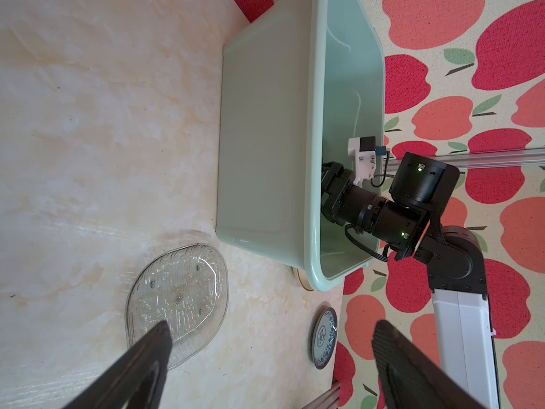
Question: Determine whether the surface at (219,230) or the surface at (536,362) is closer to the camera.
Answer: The surface at (219,230)

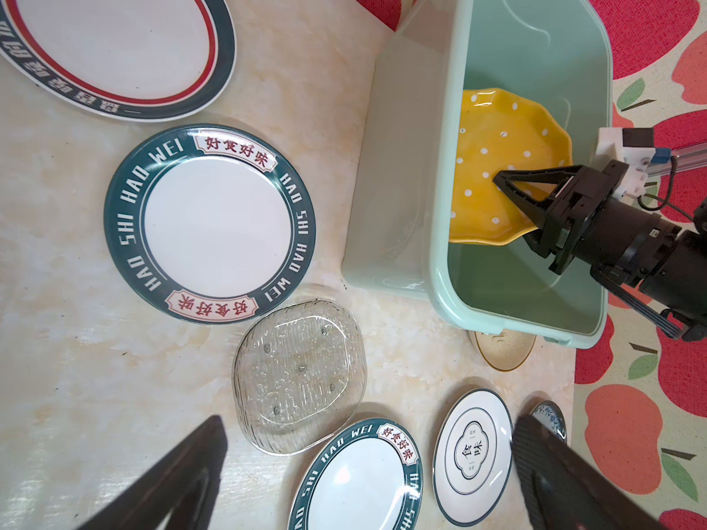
Question: Determine whether the surface at (20,153) or the surface at (458,391) is closer to the camera.
Answer: The surface at (20,153)

